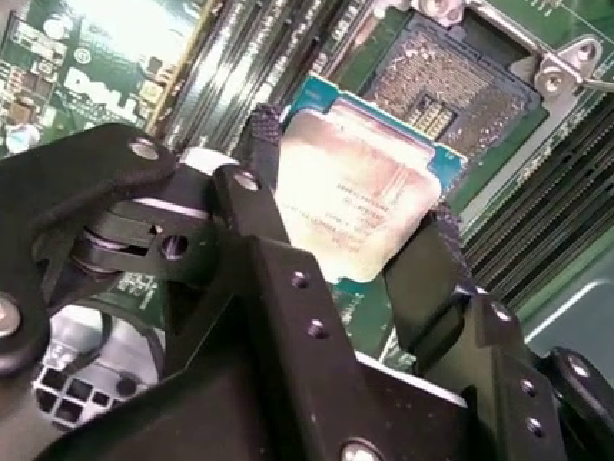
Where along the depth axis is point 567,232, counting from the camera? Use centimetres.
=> Looks like 21.5 centimetres.
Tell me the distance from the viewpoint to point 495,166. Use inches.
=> Looks like 7.9 inches.
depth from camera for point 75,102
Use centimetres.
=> 19.8 centimetres.
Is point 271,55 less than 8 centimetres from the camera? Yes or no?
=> No.
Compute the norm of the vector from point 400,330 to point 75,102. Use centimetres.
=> My estimate is 13.8 centimetres.
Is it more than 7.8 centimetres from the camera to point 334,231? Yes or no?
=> Yes.
